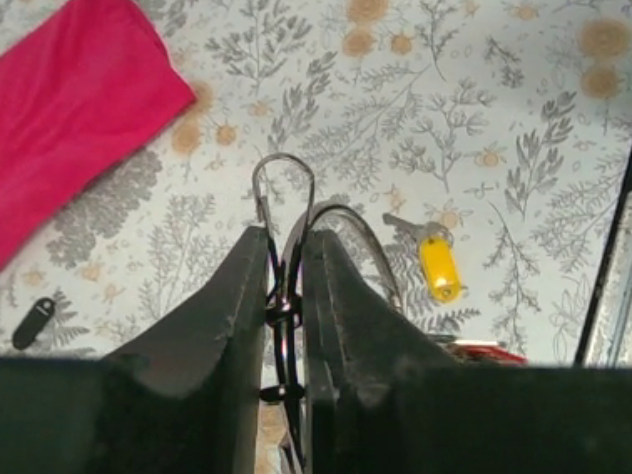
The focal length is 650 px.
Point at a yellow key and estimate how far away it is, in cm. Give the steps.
Pixel: (437, 260)
Endpoints: (430, 236), (448, 303)
Size in pixels = √((448 - 430)² + (303 - 236)²) = 69 px
Physical size ≈ 4.9 cm
Distance from the camera = focal length · physical size / size in pixels = 650 · 4.9 / 69 = 46.2 cm
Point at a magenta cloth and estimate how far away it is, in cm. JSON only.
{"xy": [87, 86], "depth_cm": 62.7}
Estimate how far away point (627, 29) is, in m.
0.52
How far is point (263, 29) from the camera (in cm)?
61.9
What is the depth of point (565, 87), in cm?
50.9
